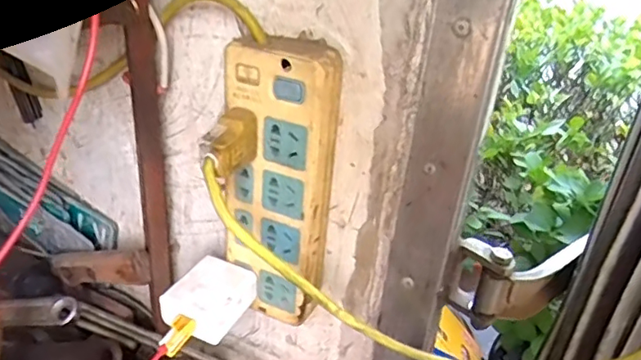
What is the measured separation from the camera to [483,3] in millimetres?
327

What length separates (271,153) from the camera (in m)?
0.39

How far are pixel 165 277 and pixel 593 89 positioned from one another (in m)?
1.25

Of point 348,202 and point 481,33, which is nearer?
point 481,33

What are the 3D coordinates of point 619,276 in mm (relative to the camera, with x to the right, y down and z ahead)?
(252, 82, 468)

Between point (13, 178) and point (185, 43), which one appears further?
point (13, 178)

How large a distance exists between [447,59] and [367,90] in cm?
5.8

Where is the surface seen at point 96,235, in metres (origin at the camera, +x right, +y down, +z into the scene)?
(-0.229, 0.056, 0.567)

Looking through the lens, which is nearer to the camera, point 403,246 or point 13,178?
point 403,246

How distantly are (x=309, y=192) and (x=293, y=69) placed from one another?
0.09 metres

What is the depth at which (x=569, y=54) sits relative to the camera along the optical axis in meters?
1.54

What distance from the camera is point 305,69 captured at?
352 mm

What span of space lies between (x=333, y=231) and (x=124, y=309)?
0.841 ft

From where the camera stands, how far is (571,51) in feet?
5.06

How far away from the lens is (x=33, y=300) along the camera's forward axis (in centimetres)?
51.8

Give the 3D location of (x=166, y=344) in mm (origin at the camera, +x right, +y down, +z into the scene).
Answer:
(-110, 118, 397)

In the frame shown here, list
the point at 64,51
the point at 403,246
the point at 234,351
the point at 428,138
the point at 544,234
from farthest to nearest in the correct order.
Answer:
the point at 544,234, the point at 234,351, the point at 403,246, the point at 428,138, the point at 64,51

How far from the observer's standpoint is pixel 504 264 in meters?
0.46

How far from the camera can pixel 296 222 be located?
411 millimetres

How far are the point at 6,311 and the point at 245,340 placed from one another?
22.6 cm

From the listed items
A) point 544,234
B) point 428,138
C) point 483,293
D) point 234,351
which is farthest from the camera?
point 544,234

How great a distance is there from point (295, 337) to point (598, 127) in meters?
1.11

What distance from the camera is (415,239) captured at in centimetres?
41.7
